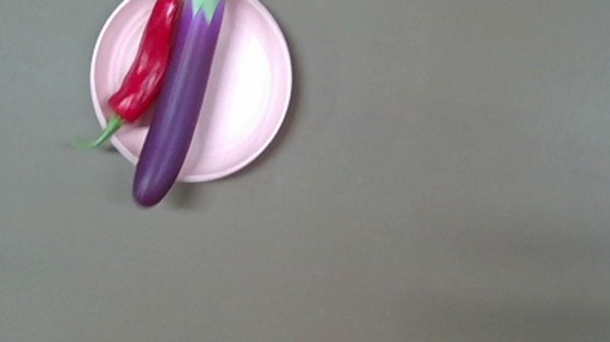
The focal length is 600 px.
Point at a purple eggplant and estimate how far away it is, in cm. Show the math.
Position in the image: (186, 80)
Edges: (166, 72), (206, 84)
Apparent size = sqrt((206 - 166)^2 + (84 - 72)^2) = 42 px
Actual size: about 3.8 cm
Depth = focal length * actual size / apparent size = 600 * 3.8 / 42 = 54.3 cm
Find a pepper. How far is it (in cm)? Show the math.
Position in the image: (139, 89)
Edges: (102, 143), (182, 4)
Apparent size = sqrt((182 - 102)^2 + (143 - 4)^2) = 160 px
Actual size: about 15.6 cm
Depth = focal length * actual size / apparent size = 600 * 15.6 / 160 = 58.5 cm
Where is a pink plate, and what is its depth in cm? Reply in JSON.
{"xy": [248, 95], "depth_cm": 60.0}
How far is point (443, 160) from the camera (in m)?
0.61
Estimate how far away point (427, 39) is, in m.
0.60
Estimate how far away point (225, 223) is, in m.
0.62
